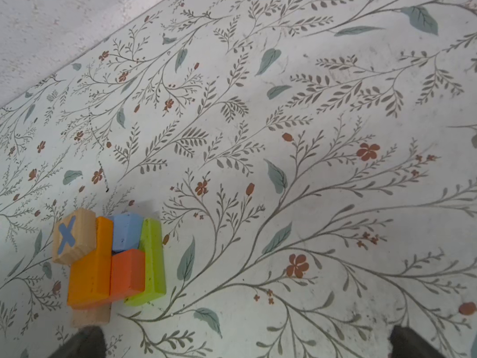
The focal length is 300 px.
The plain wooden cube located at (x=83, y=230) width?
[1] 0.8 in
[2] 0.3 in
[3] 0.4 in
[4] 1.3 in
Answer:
4
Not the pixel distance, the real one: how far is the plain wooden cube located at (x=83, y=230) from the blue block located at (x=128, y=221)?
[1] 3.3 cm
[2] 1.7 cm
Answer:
1
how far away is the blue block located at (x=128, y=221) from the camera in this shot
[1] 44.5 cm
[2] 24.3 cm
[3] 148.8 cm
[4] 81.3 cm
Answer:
2
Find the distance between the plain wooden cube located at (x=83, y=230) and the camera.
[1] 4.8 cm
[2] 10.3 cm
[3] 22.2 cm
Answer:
3
